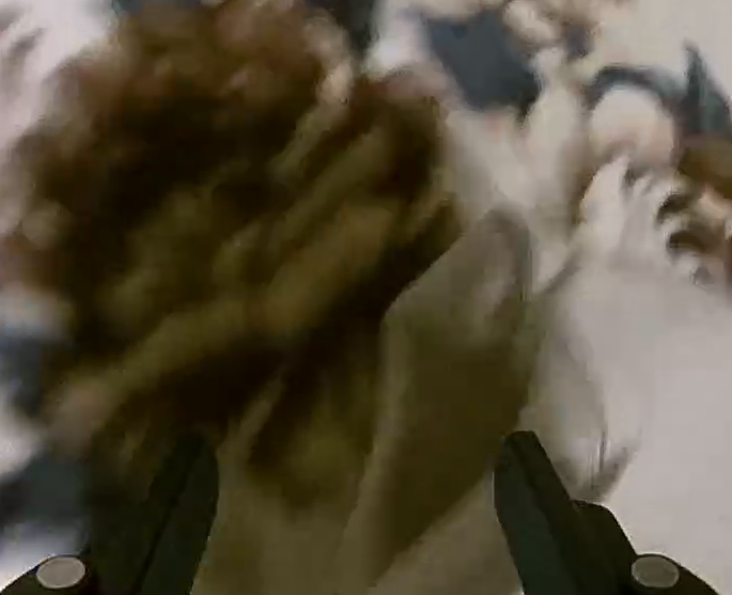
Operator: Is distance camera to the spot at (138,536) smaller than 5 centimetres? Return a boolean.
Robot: False
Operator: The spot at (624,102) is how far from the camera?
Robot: 22.4 centimetres.
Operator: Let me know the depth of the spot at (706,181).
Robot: 23.4 centimetres.
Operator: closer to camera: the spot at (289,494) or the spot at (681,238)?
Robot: The spot at (289,494).
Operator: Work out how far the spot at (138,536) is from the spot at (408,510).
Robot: 11.8 centimetres.
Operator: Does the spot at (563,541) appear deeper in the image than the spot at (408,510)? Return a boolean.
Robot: False
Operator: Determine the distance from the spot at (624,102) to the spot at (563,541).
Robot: 18.7 centimetres.
